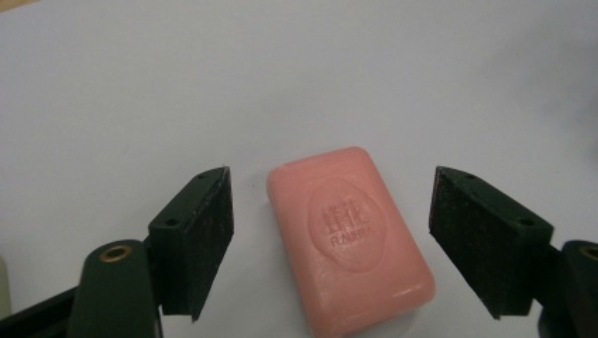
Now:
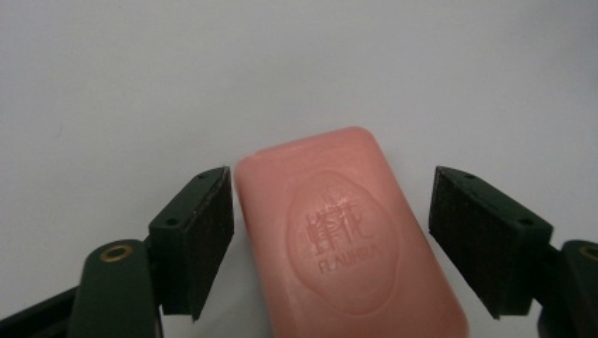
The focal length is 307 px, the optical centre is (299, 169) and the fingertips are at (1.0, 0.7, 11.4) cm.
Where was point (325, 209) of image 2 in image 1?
[334, 203]
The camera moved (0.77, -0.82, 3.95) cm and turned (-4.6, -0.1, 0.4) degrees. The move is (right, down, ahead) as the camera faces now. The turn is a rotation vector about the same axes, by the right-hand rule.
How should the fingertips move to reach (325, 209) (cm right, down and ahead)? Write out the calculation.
Match in image 1: (334, 203)
Lens distortion: small
Corrected for the turn = (334, 203) rotated by (4.6, 0.1, -0.4) degrees = (334, 178)
Shift in y = 178 − 209 = -31 px
Pixels from centre = 178 − 169 = 9 px
Depth = (focal length × move down − pixels from centre × move ahead) ÷ shift = (307 × (-0.82) − 9 × 3.95) ÷ (-31) = (-251.74 − 35.55) ÷ (-31) = -287.29 ÷ (-31) = 9.3 cm
Right of the camera = (x − centre x) × depth ÷ focal length = (325 − 299) × 9.3 ÷ 307 = 0.8 cm
Down from the camera = (y − centre y) × depth ÷ focal length = (209 − 169) × 9.3 ÷ 307 = 1.2 cm
From the fingertips = (right, down, depth) − fingertips = (0.8, 1.2, 9.3) − (1.0, 0.7, 11.4) = (-0.2, 0.5, -2.1) cm
Between the fingers? yes
